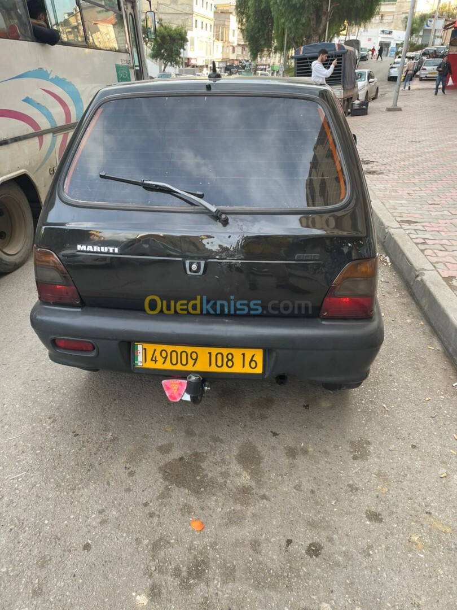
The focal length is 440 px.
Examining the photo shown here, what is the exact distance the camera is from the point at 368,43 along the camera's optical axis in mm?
68250

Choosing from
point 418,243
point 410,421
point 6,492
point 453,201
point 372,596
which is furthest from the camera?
point 453,201

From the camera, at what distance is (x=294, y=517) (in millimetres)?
2023

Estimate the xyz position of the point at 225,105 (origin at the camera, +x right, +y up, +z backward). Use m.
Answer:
(-0.01, 1.02, -2.26)

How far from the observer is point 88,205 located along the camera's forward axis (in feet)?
7.25

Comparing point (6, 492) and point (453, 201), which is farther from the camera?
point (453, 201)

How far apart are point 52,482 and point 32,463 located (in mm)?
189

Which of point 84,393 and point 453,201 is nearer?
point 84,393

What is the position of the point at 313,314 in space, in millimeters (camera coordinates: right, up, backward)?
(420, -49, -2174)

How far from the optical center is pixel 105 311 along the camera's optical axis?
2.25 meters

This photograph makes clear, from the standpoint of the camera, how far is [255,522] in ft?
6.57

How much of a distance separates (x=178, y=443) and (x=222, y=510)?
19.9 inches

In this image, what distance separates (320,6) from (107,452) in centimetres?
3106

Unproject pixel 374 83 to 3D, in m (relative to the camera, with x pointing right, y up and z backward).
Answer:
(7.71, 11.66, -23.14)

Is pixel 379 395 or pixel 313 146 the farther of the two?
pixel 379 395

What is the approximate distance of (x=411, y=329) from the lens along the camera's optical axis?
3.59 meters

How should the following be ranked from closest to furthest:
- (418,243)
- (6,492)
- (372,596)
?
(372,596), (6,492), (418,243)

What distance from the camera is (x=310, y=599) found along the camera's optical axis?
5.52 ft

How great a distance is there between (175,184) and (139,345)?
0.82m

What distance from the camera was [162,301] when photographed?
7.14ft

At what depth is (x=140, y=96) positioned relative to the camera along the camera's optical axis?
2.35 metres

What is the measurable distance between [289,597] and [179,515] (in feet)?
1.94

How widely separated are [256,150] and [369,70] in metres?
24.8
